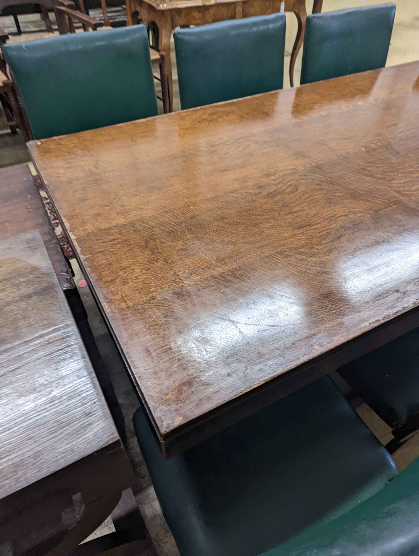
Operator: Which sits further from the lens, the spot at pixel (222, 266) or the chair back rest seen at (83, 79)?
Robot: The chair back rest seen at (83, 79).
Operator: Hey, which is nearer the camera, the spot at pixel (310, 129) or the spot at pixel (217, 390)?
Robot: The spot at pixel (217, 390).
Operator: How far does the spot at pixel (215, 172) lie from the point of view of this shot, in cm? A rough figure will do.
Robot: 117cm.
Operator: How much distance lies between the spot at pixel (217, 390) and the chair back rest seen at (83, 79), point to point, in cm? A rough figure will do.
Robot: 115cm.
